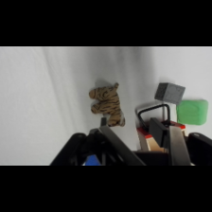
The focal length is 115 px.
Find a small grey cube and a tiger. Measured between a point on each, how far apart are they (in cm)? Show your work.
Small grey cube: pixel (169, 92), depth ≈ 33.9 cm
Tiger: pixel (108, 105), depth ≈ 33.0 cm
Difference across the image ≈ 18.7 cm
Depth difference = 33.9 − 33.0 = 0.9 cm
Total distance = √(difference across the image² + depth difference²) = √(18.7² + 0.9²) = 18.7 cm
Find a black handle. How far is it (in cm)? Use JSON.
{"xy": [153, 113], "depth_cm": 39.9}
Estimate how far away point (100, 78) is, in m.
0.370
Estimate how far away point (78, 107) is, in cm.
38.3
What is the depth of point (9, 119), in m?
0.378
